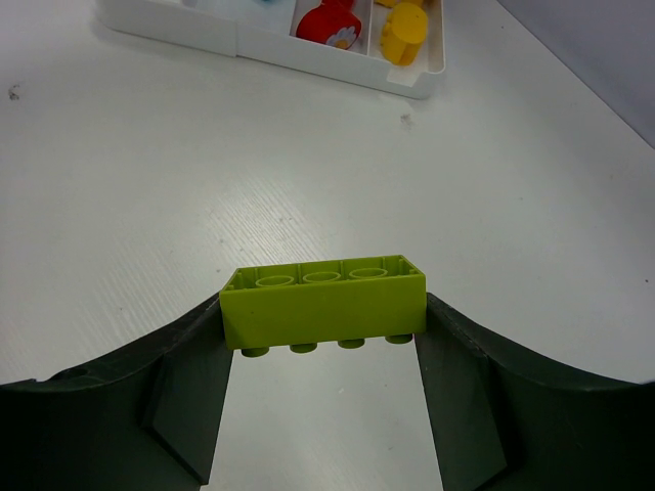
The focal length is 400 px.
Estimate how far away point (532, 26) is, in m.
0.540
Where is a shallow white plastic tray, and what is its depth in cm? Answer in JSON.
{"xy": [256, 30], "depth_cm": 37.0}
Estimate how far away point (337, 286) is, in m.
0.123
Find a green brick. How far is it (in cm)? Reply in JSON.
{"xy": [303, 304], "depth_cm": 12.4}
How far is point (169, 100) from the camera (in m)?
0.366
